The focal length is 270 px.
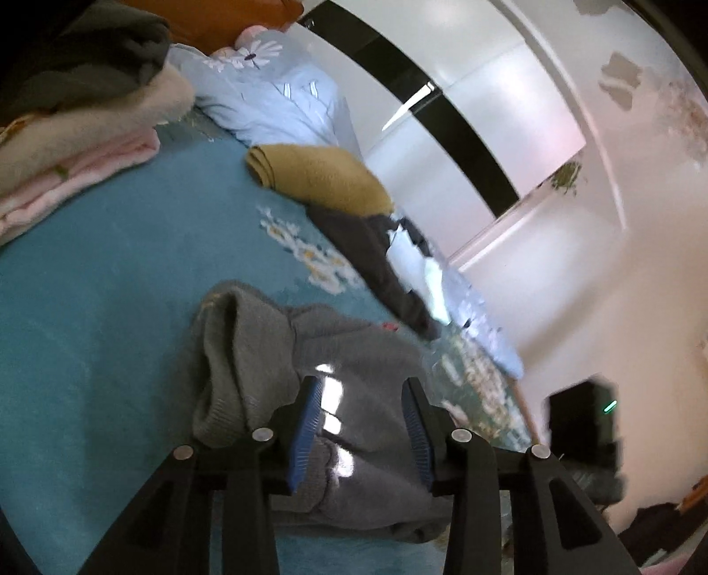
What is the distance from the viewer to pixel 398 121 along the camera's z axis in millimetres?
1429

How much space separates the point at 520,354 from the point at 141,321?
104.91 inches

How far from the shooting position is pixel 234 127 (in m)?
0.473

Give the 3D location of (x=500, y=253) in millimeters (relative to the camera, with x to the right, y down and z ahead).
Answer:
(1785, -735, 3046)

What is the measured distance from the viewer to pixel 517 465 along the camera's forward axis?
0.207ft

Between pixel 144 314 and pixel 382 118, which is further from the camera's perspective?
pixel 382 118

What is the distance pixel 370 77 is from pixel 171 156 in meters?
1.596

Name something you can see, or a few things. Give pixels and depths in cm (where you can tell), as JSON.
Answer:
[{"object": "mustard garment", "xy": [319, 177], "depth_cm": 48.9}, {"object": "teal flowered blanket", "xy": [111, 266]}]

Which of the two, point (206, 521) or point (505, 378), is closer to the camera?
point (206, 521)

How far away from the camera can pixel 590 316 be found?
1.799 m

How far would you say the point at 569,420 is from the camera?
16.6 cm

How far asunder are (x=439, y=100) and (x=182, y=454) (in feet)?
6.488

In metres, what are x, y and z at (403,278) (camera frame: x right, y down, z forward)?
(0.094, -0.069, 0.556)

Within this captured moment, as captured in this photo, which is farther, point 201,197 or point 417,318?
point 417,318

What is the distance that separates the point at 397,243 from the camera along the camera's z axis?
2.018ft

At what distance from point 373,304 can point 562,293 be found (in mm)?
2578

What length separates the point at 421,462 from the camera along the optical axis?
3.01 inches

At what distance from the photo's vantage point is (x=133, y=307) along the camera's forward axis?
14.8 centimetres
